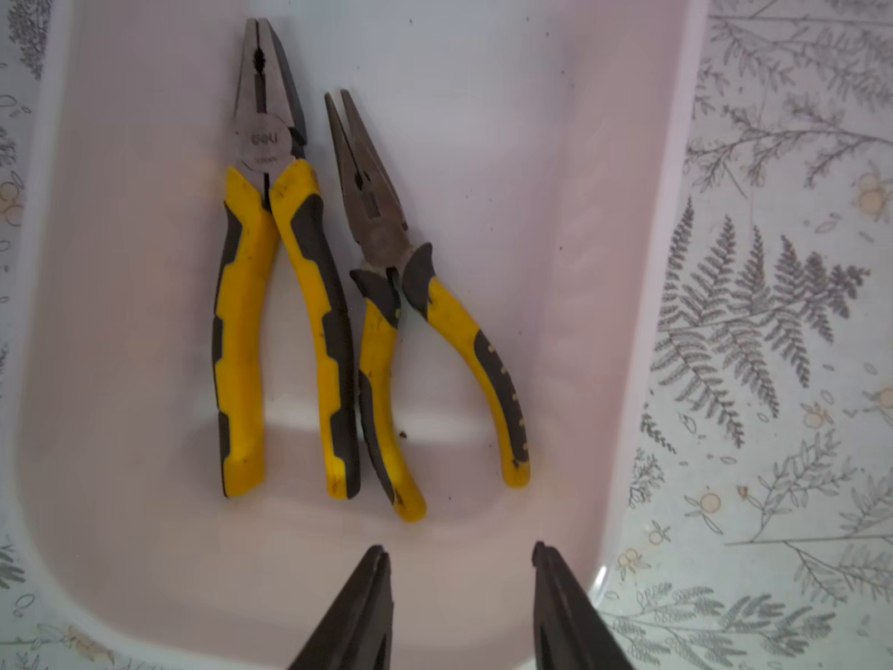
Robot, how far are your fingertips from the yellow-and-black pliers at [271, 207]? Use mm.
136 mm
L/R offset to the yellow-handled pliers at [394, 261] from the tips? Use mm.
left 30 mm
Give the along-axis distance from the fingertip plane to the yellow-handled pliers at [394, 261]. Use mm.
79 mm
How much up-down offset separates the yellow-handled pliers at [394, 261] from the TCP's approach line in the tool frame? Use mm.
up 51 mm
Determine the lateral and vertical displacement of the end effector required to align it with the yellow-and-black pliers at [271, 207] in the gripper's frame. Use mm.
left 78 mm, up 68 mm
